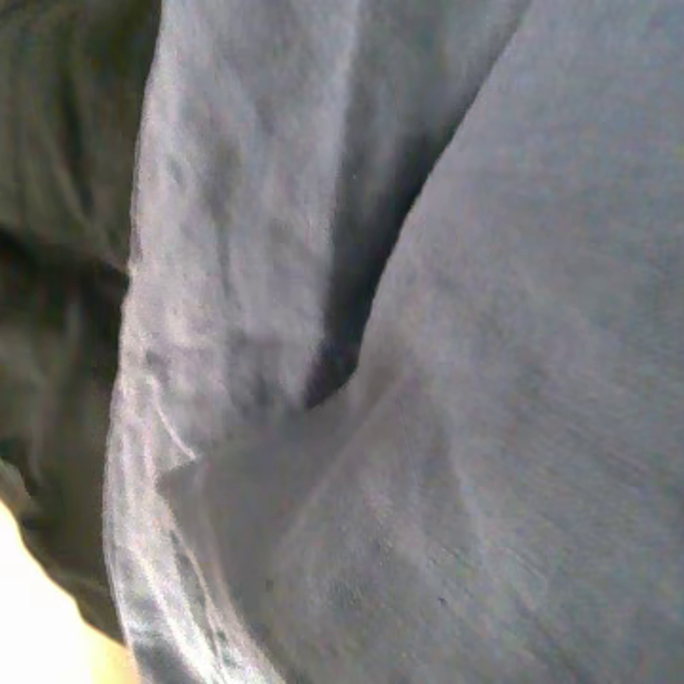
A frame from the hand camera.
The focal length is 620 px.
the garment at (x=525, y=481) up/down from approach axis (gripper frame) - 22 millimeters up
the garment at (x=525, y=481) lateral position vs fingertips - 33 millimeters to the right
